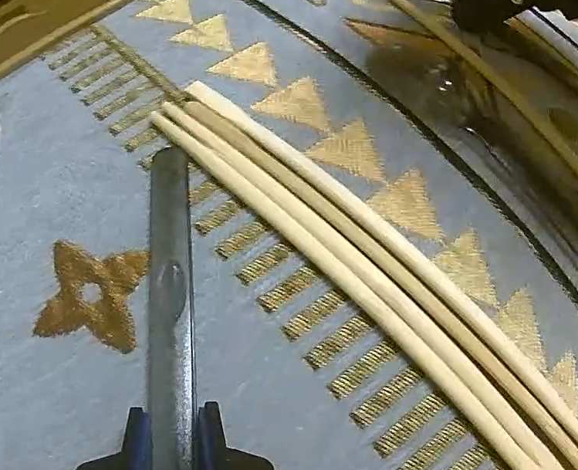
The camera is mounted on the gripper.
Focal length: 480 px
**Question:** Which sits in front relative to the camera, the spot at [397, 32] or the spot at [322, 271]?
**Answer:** Looks like the spot at [322, 271].

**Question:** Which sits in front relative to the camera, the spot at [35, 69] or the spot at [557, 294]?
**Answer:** Looks like the spot at [557, 294].

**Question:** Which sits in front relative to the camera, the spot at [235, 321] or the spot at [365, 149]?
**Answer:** Looks like the spot at [235, 321].

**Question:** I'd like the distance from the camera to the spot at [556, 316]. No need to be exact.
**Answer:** Looks like 143 mm.

